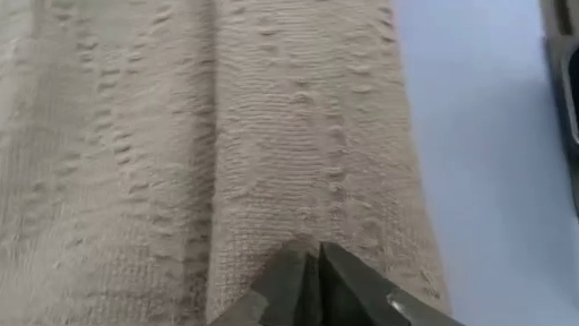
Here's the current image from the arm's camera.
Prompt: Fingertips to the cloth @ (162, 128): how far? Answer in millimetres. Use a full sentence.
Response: Distance from the claw tips to the cloth @ (162, 128) is estimated at 69 mm.

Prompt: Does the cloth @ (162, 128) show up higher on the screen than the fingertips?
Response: Yes.

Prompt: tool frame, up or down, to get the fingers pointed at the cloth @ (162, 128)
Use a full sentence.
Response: To aim directly at the cloth @ (162, 128), the end effector must shift, in its own frame, up.

